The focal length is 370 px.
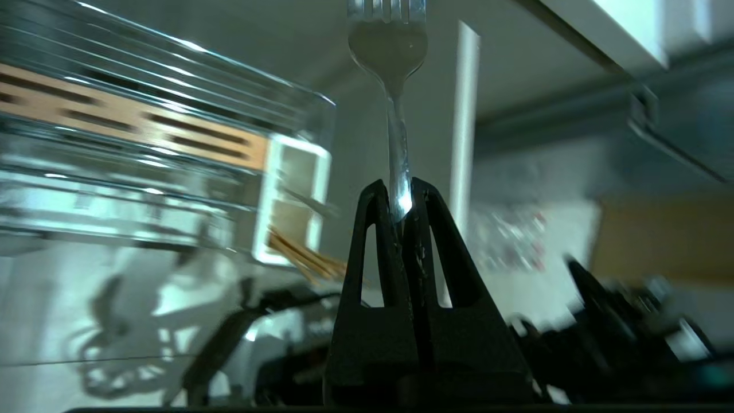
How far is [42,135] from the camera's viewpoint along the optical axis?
37.3 cm

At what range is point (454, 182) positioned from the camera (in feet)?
1.19

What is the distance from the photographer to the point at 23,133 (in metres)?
0.36

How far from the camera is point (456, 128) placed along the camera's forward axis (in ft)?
1.22

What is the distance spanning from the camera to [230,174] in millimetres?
462

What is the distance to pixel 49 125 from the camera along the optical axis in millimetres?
361

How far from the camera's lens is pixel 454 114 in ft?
1.24
